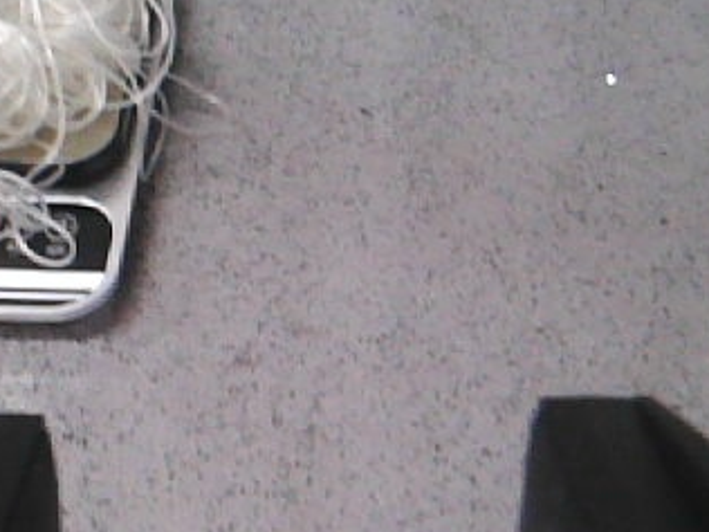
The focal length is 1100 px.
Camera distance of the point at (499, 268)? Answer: Roughly 41.7 cm.
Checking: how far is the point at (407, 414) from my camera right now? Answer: The depth is 37.6 cm.
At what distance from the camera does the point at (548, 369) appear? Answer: 38.9 cm.
